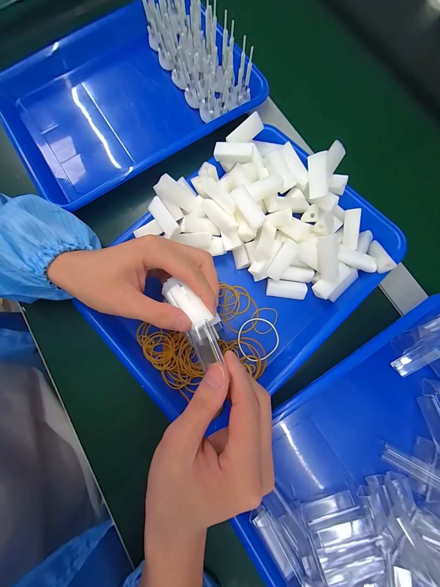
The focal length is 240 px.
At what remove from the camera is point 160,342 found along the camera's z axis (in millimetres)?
276

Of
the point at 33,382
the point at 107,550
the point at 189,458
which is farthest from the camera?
the point at 33,382

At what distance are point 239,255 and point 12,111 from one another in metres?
0.413

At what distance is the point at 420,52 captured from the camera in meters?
1.226

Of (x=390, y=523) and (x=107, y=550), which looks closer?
(x=390, y=523)

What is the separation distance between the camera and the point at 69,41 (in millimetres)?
337

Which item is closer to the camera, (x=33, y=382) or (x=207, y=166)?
(x=207, y=166)

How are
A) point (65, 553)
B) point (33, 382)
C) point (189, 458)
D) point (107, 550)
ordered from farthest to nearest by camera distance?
1. point (33, 382)
2. point (107, 550)
3. point (65, 553)
4. point (189, 458)

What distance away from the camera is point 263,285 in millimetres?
288

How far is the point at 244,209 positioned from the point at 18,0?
51.8cm

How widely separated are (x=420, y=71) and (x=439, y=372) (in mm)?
1850

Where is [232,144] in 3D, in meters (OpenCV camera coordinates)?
(0.014, -0.176, 0.279)

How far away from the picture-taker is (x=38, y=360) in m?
0.371

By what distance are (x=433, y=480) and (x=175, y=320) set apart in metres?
0.292

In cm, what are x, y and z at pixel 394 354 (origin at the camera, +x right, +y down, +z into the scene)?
(19.6, 6.8, 26.7)

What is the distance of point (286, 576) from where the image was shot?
0.221 metres

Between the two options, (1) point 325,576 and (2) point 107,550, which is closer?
(1) point 325,576

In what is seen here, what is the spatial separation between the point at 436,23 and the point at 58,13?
5.473ft

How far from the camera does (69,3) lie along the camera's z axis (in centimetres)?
39.0

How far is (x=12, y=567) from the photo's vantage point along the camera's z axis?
20.2cm

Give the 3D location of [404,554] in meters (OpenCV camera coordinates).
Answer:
(0.161, 0.229, 0.207)

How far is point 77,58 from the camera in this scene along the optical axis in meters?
0.353

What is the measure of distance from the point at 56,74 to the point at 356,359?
0.570m
